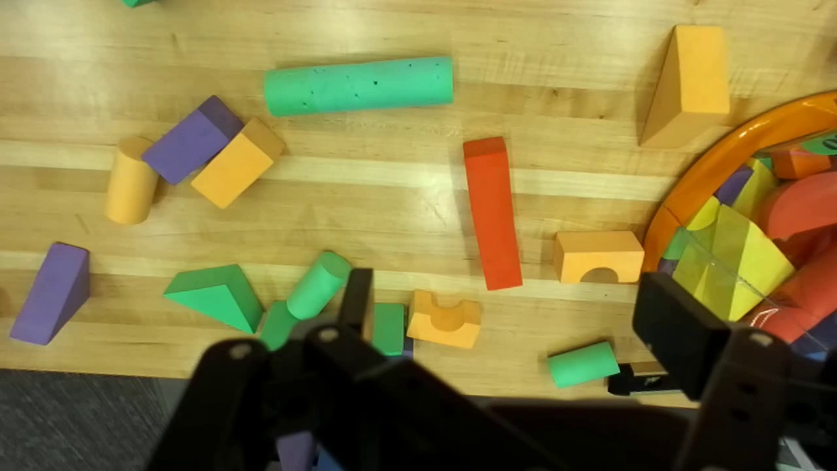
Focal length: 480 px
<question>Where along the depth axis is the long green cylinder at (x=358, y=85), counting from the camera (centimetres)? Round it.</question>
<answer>38 cm</answer>
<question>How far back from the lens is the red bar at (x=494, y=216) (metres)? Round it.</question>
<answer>0.44 m</answer>
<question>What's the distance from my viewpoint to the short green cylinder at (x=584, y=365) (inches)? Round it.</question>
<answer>23 in</answer>
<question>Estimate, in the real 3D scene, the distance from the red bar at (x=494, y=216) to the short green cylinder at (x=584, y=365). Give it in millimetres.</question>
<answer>254 mm</answer>
